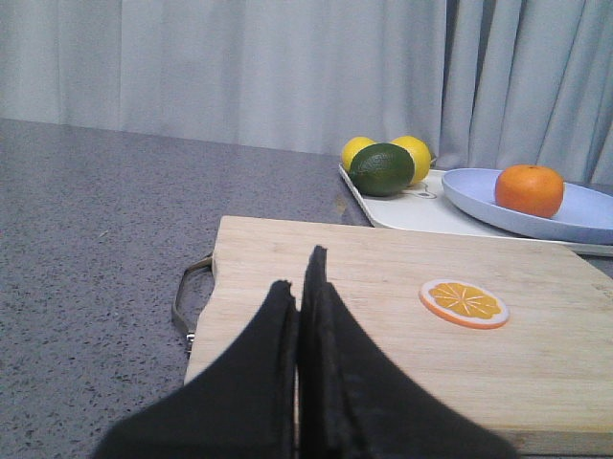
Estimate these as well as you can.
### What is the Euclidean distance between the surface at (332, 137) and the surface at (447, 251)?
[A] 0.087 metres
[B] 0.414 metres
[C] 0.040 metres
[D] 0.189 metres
B

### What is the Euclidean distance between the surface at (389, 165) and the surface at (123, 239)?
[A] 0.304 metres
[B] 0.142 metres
A

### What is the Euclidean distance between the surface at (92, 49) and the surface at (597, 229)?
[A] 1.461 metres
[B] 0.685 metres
B

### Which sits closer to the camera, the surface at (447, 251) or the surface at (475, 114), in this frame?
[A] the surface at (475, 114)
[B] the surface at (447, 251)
B

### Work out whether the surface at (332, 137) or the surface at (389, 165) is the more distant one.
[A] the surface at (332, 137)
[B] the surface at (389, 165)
A

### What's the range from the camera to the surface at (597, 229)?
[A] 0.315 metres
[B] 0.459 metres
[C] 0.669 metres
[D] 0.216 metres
B

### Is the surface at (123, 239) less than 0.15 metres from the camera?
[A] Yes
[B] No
B

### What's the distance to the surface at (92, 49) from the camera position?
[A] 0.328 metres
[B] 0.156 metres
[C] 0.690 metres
C

